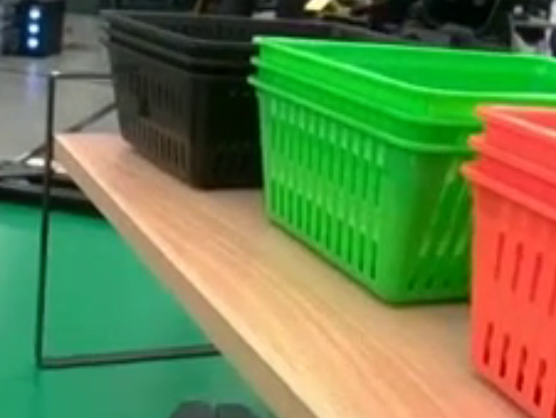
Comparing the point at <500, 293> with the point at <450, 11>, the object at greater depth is the point at <450, 11>.
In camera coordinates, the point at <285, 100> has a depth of 31.0 centimetres.
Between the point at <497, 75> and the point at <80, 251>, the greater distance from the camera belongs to the point at <80, 251>.
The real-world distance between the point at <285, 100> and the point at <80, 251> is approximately 41.1 centimetres.
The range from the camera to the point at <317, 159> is 29.7 centimetres.
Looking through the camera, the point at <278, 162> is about 32.2 centimetres away.
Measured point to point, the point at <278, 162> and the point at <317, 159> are 2.8 centimetres apart.
